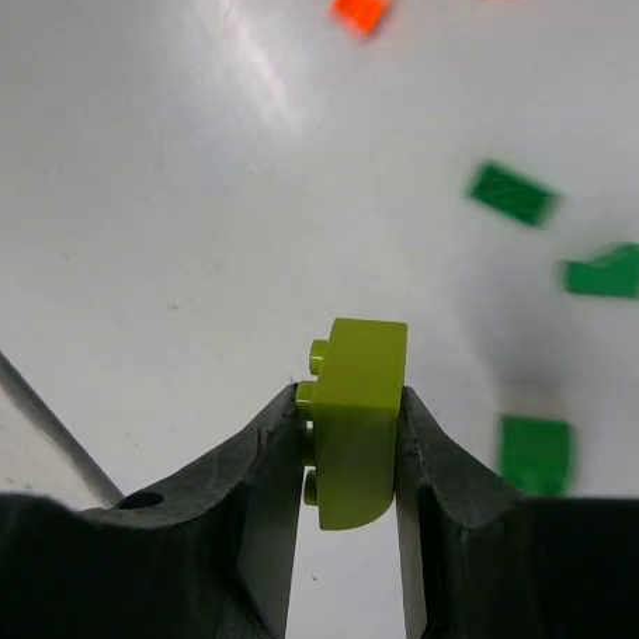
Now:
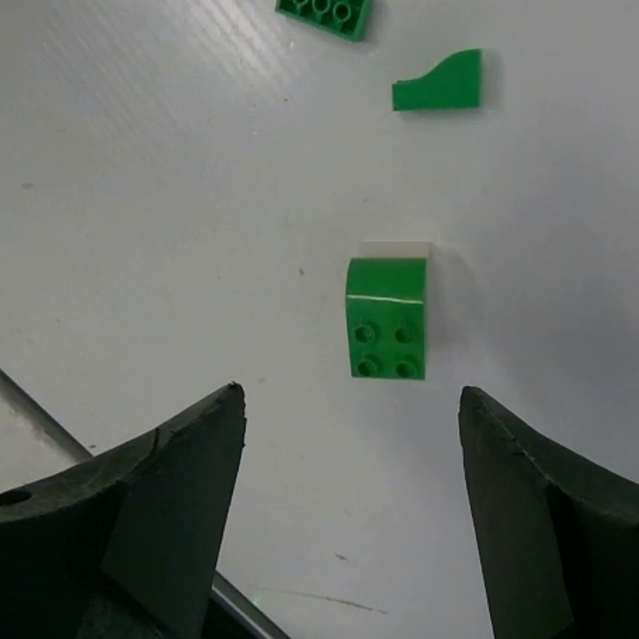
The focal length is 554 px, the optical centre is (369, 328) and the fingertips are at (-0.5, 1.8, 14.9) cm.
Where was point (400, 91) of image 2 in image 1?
[576, 276]
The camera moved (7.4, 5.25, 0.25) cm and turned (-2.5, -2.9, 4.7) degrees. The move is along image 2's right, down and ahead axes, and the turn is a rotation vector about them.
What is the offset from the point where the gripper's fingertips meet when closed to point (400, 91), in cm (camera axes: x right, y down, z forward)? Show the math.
Same point in image 1: (576, 276)
Lens distortion: small
Corrected for the turn = (576, 276) rotated by (2.5, 2.9, -4.7) degrees = (604, 232)
Disparity in x = 604 - 400 = 204 px
Pixels from centre = 604 - 369 = 235 px
Depth = (focal length * move right - pixels from centre * move ahead) / disparity = (554 * 7.4 - 235 * 0.25) / 204 = (4099.6 - 58.75) / 204 = 4040.85 / 204 = 19.8 cm
Right of the camera = (x - centre x) * depth / focal length = (400 - 369) * 19.8 / 554 = 1.1 cm
Down from the camera = (y - centre y) * depth / focal length = (91 - 328) * 19.8 / 554 = -8.5 cm
From the fingertips = (right, down, depth) - fingertips = (1.1, -8.5, 19.8) - (-0.5, 1.8, 14.9) = (1.6, -10.3, 4.9) cm
Between the fingers? no
